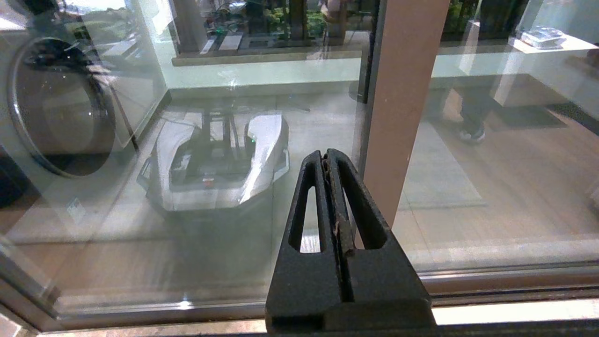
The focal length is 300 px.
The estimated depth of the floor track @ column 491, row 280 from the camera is 122 cm.
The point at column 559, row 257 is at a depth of 117 cm.
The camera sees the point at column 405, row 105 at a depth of 52 cm.
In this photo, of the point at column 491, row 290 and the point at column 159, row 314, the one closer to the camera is the point at column 159, row 314.
